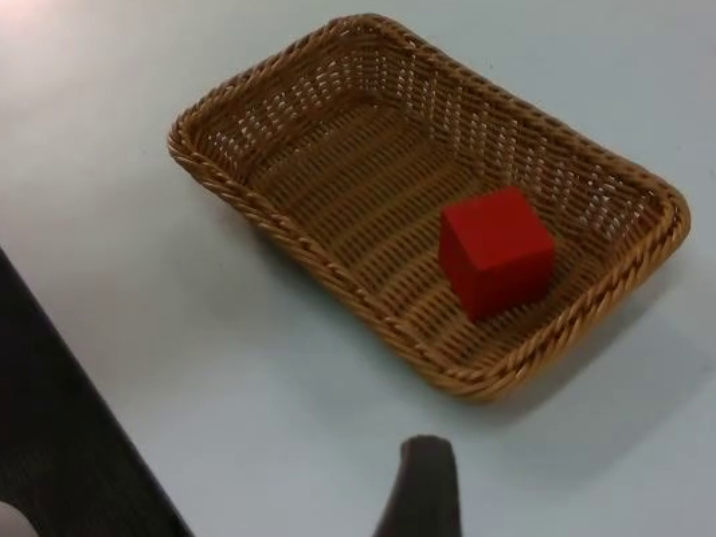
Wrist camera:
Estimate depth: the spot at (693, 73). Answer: 0.651 metres.
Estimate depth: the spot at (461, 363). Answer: 0.460 metres.
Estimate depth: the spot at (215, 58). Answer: 0.684 metres.
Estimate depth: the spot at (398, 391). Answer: 0.459 metres.
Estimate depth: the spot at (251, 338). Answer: 0.488 metres.
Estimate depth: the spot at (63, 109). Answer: 0.643 metres.
